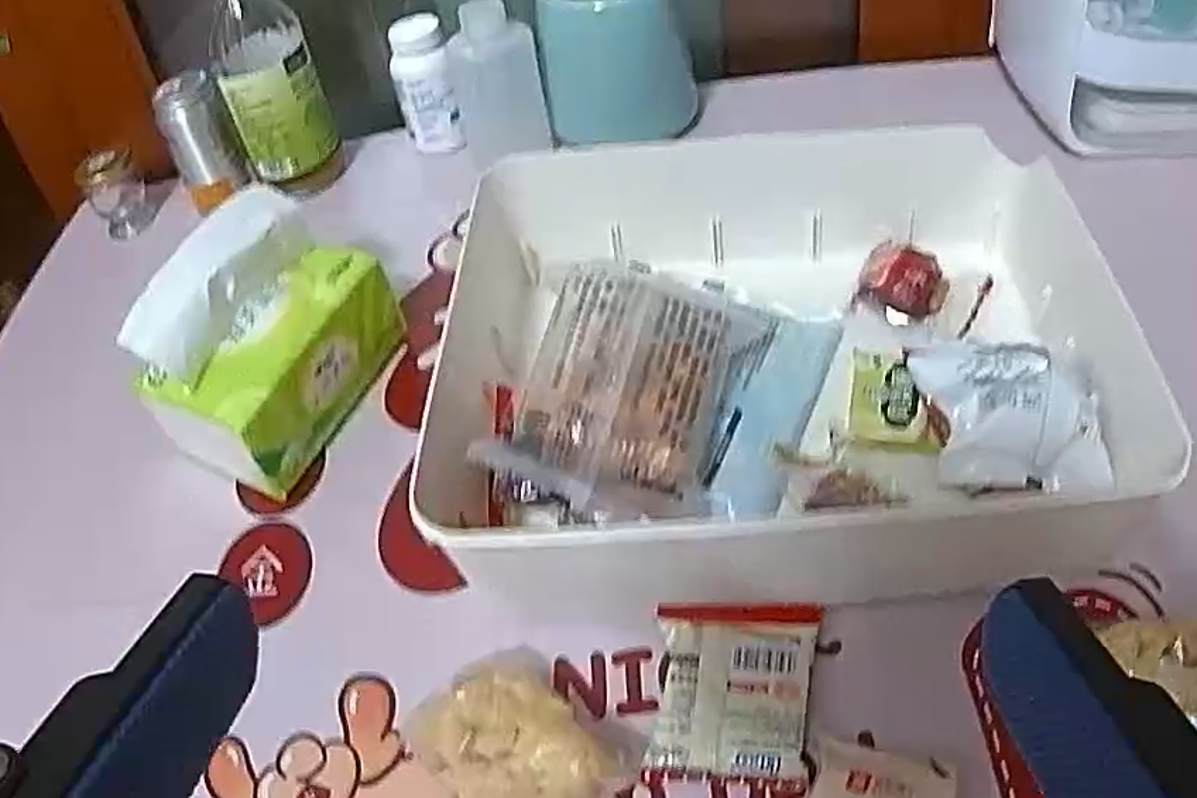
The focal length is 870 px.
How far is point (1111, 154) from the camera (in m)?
0.560
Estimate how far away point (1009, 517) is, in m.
0.299
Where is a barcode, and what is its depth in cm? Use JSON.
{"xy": [764, 660], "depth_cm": 33.7}
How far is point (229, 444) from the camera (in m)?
0.414
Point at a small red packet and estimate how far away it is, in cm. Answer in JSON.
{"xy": [902, 278], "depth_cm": 45.9}
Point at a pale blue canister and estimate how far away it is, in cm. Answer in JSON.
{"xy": [616, 44], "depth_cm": 56.2}
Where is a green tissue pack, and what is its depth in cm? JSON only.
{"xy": [271, 355], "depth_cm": 42.5}
